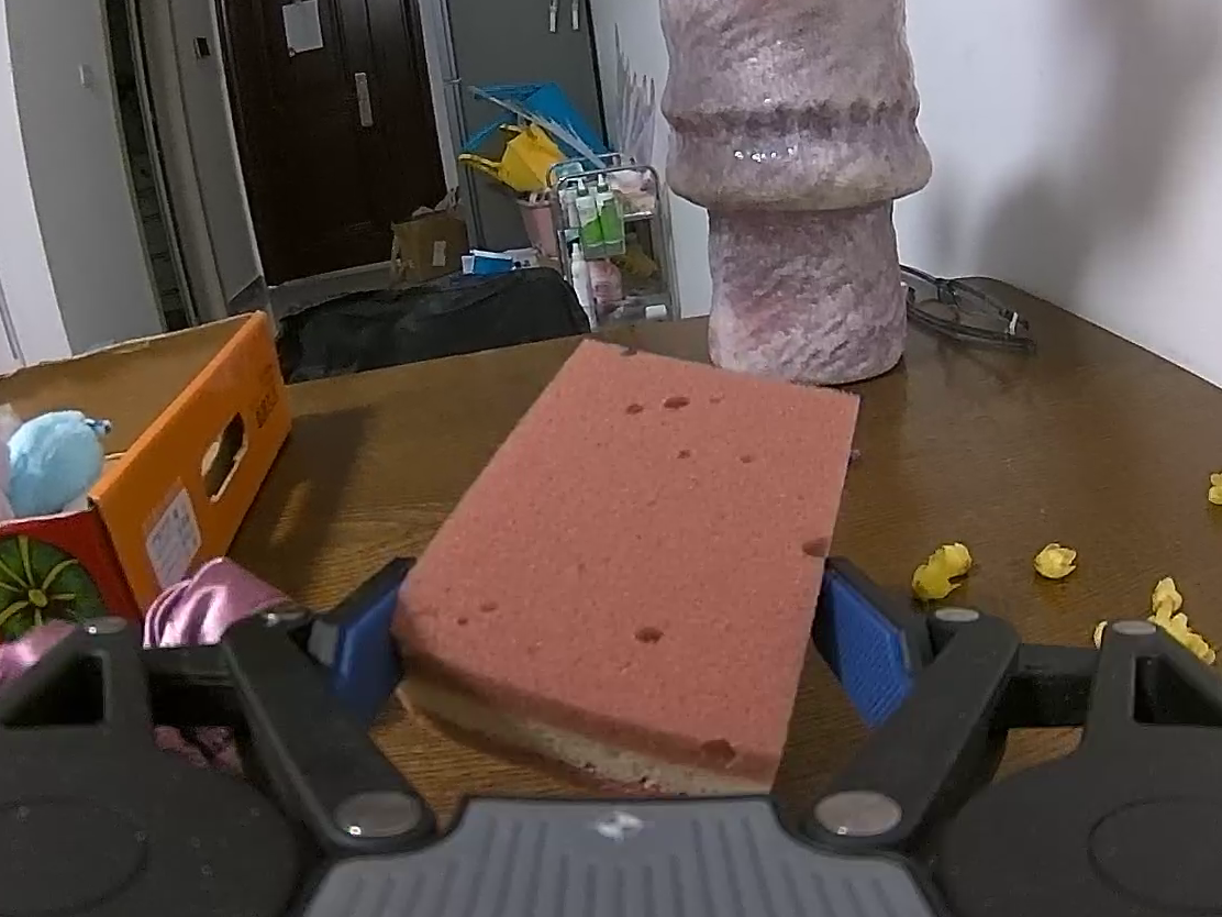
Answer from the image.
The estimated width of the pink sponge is 63 mm.
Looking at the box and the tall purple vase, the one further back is the tall purple vase.
